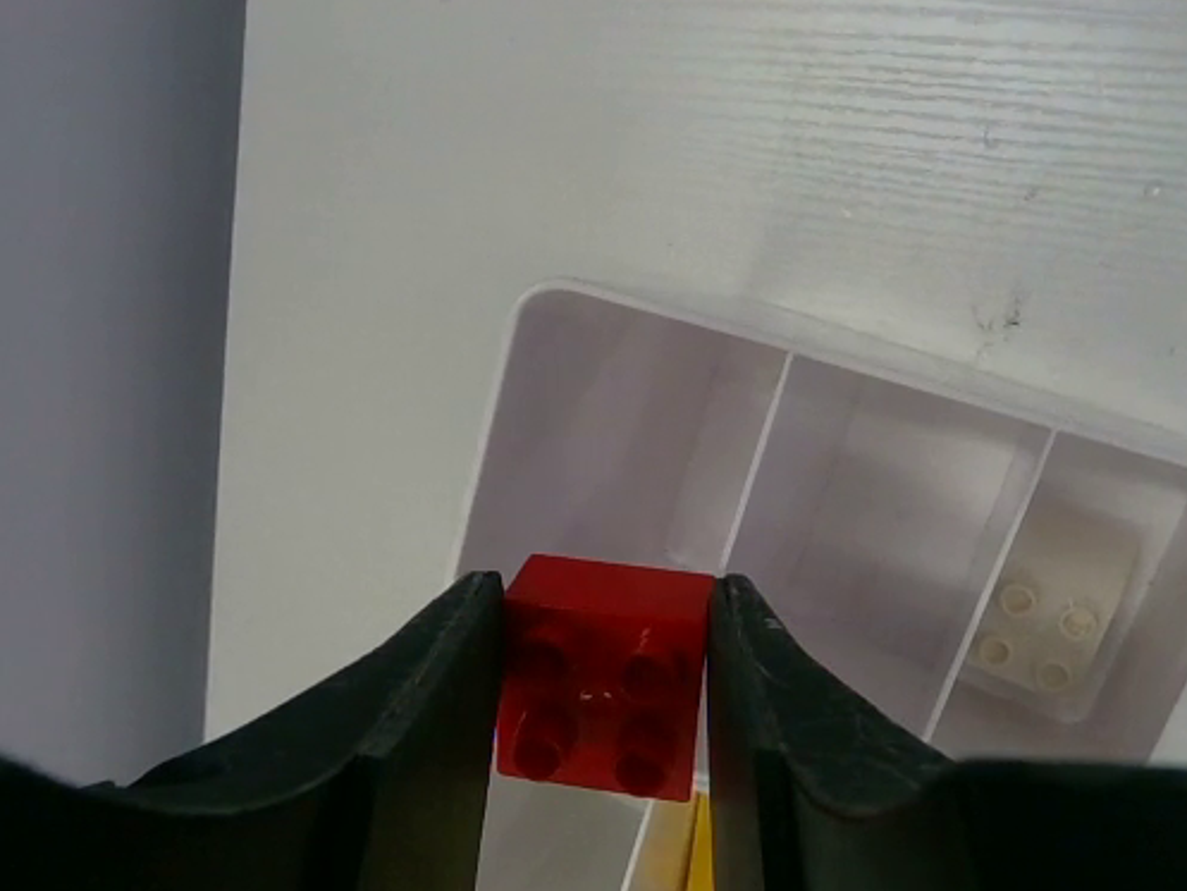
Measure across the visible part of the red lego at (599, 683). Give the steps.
Physical size ≈ 3.4 cm
Edges: (587, 786), (613, 566)
Apparent size = √((613 - 587)² + (786 - 566)²) = 222 px
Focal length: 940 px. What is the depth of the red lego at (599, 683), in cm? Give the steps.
Distance from the camera = focal length × physical size / apparent size = 940 × 3.4 / 222 = 14.4 cm
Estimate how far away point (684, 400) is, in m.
0.284
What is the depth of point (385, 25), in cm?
32.2
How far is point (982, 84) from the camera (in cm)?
25.5
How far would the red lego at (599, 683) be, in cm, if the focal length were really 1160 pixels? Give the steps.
Distance from the camera = focal length × physical size / apparent size = 1160 × 3.4 / 222 = 17.8 cm
